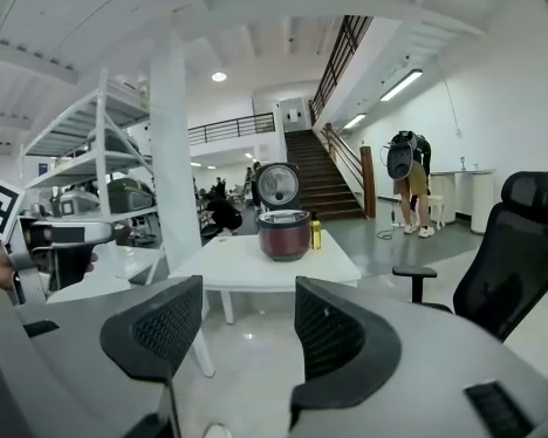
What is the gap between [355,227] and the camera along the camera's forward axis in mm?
2830

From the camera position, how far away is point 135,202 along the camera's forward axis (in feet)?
3.35

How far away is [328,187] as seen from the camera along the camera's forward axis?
386.9 centimetres

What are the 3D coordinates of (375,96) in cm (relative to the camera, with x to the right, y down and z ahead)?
(236.2, -258.9, 315.9)

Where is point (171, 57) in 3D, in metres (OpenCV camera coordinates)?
(-0.811, -1.325, 0.932)

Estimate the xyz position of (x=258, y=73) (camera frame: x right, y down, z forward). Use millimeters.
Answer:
(-406, -5285, 5117)

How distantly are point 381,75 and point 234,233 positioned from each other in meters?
3.82

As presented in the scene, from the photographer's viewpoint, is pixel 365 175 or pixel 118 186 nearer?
pixel 118 186

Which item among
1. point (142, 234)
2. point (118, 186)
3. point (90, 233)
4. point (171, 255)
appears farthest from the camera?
point (142, 234)

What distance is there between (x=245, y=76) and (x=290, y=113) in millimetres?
2236

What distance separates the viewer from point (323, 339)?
0.09 meters

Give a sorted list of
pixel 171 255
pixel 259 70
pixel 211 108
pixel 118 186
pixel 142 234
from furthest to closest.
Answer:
pixel 211 108 → pixel 259 70 → pixel 142 234 → pixel 171 255 → pixel 118 186

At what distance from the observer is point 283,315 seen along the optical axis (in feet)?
4.55

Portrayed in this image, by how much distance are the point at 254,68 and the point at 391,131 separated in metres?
5.13

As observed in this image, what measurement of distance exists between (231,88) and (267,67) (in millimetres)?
1592

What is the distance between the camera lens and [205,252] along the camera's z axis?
99.0cm

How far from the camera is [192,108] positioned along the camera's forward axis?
18.756ft

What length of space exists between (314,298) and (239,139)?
696.6 centimetres

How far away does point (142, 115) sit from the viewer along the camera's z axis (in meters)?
1.11

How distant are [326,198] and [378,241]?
1.65 meters

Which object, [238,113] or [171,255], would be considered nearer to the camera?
[171,255]

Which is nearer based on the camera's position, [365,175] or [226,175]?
[365,175]

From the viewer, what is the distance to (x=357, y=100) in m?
3.30
